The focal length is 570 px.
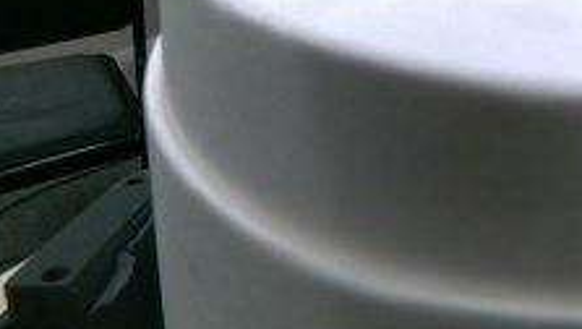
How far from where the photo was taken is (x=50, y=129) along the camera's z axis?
1071 mm

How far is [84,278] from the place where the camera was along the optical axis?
70mm

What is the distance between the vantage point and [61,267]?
71mm

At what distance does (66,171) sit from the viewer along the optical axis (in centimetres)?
105.0

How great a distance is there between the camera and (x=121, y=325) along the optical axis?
0.074m

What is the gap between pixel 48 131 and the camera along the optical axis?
3.500ft

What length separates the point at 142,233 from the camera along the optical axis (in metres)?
0.080

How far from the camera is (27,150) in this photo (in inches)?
40.48

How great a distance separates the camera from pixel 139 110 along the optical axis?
1.136 meters
